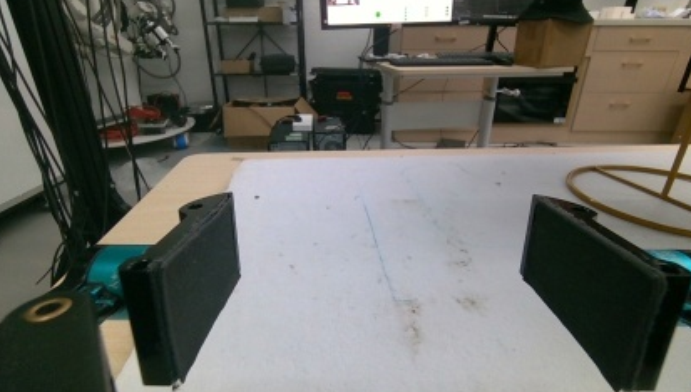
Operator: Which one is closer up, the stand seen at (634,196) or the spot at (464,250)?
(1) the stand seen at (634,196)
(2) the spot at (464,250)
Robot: 2
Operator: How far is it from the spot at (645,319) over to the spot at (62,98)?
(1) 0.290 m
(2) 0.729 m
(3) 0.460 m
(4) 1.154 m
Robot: 4
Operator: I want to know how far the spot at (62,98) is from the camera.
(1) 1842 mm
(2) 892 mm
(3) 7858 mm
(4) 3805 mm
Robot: 2
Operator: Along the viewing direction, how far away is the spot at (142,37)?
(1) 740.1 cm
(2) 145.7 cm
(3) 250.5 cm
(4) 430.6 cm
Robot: 3
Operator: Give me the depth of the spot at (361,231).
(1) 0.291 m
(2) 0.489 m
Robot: 1
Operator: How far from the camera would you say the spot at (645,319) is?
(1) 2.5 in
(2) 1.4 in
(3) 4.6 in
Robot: 1
